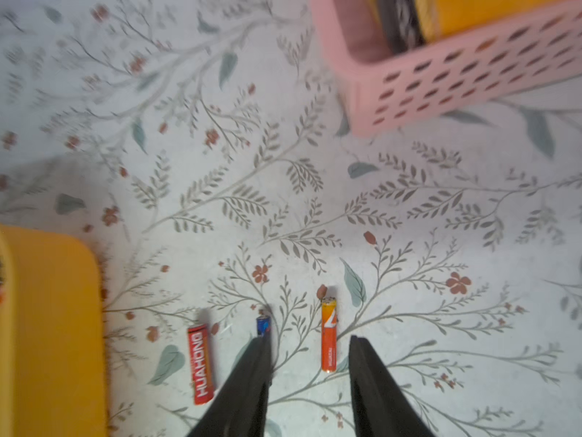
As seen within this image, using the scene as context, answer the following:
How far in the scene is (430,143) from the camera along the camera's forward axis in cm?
17.2

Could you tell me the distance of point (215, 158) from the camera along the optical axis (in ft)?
0.686

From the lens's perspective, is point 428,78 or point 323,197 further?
point 323,197

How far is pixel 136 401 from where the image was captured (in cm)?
19.9

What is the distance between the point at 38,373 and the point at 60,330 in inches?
0.93

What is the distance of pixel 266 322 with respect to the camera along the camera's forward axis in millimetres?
175

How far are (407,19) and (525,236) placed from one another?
0.503 feet

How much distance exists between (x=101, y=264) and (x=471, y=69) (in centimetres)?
29.6

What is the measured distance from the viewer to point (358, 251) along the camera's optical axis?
17.5 centimetres

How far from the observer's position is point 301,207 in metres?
0.188

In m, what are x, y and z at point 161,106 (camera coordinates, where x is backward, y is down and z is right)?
(-0.227, -0.094, -0.115)

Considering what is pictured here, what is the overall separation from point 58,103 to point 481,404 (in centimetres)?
42.1

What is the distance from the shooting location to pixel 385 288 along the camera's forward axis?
0.551 feet

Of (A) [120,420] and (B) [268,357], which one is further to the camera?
(A) [120,420]

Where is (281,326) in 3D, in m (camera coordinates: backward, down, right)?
(-0.181, 0.073, -0.006)

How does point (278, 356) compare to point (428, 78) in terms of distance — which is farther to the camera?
point (278, 356)

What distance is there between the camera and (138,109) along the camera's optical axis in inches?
9.14

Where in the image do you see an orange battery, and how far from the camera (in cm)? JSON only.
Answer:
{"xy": [329, 335], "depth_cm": 16.4}
